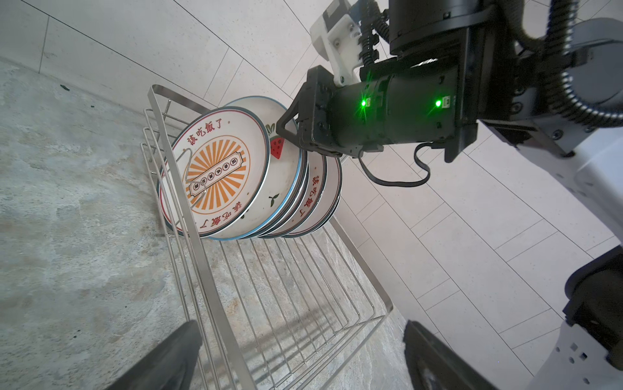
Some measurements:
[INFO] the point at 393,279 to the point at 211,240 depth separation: 16in
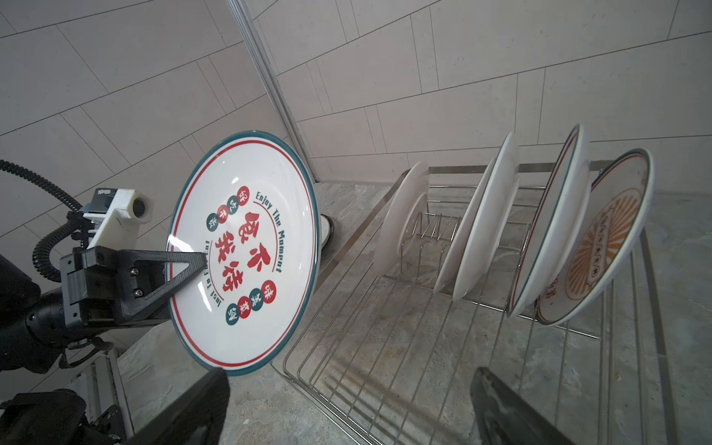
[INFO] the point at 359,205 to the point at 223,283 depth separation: 17in
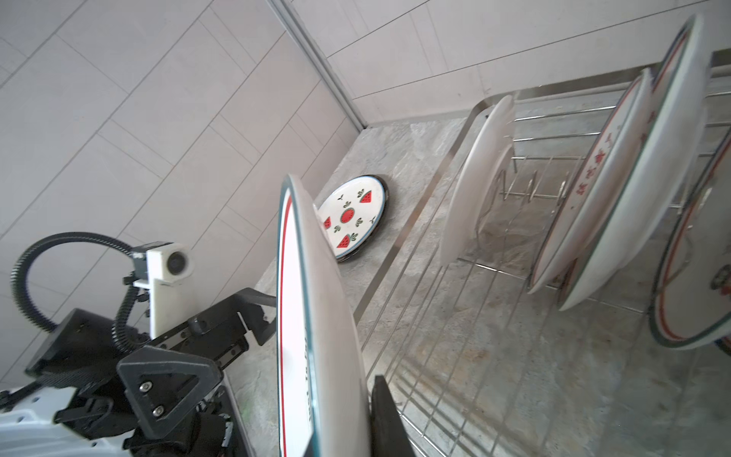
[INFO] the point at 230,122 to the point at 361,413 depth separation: 23in
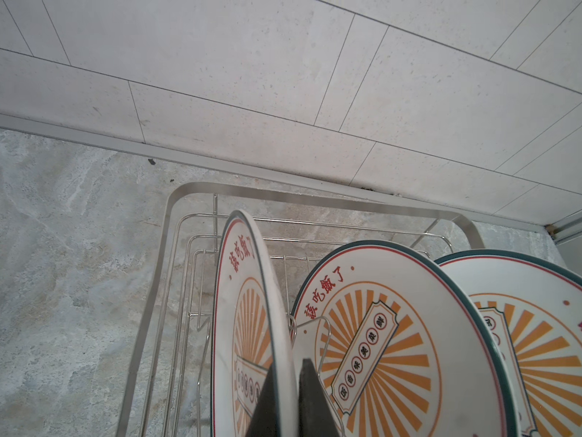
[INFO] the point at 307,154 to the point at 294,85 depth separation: 3in
